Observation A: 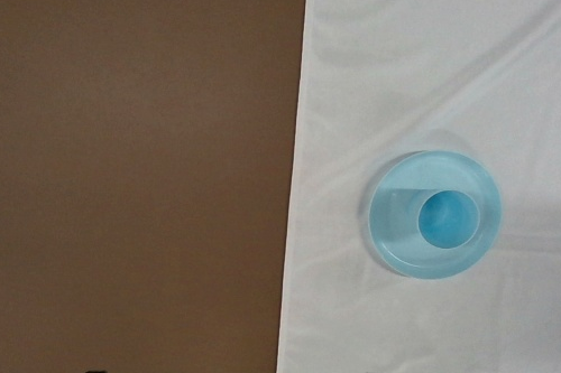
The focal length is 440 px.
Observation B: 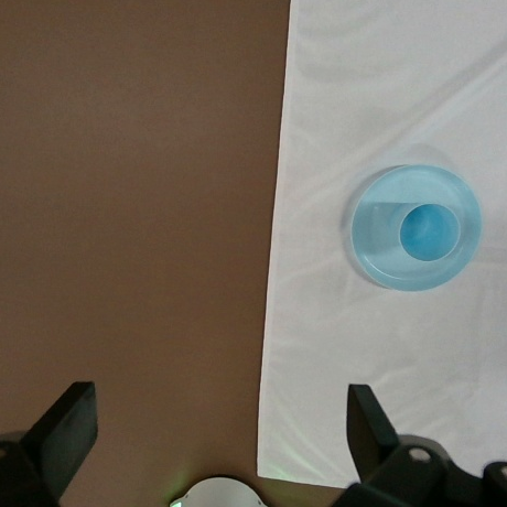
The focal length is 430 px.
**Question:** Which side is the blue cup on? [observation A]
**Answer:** Right.

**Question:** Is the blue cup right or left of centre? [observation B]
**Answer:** Right.

